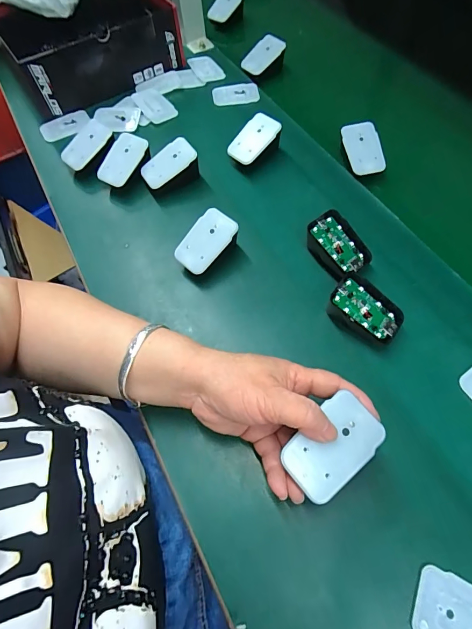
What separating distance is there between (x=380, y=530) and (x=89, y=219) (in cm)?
43.6

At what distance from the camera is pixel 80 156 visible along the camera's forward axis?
0.450 metres

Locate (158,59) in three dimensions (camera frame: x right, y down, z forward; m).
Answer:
(-0.120, -0.394, 0.532)

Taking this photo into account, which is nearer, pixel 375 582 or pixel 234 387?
pixel 234 387

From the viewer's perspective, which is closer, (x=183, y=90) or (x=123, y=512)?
(x=123, y=512)

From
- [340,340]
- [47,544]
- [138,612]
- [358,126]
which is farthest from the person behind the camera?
[358,126]

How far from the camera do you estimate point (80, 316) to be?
0.312 meters

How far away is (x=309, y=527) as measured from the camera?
1.037 feet

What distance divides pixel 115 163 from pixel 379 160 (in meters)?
0.320

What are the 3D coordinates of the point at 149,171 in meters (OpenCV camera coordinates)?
(-0.106, -0.177, 0.441)

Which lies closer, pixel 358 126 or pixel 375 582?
pixel 375 582

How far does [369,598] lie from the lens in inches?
11.56

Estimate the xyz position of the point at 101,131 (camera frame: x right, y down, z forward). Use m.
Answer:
(-0.173, -0.238, 0.458)

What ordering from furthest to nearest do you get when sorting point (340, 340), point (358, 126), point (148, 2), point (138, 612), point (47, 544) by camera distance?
point (148, 2), point (358, 126), point (340, 340), point (138, 612), point (47, 544)

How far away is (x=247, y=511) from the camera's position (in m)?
0.323

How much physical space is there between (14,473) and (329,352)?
26.9 cm

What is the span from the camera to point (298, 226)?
43.3 cm

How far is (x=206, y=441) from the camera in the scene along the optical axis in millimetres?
344

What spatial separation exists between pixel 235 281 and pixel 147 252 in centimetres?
10.9

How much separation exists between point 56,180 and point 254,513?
44.0cm

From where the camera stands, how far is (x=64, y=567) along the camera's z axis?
0.211m

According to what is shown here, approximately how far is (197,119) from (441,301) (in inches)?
15.85

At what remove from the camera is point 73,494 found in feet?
0.747
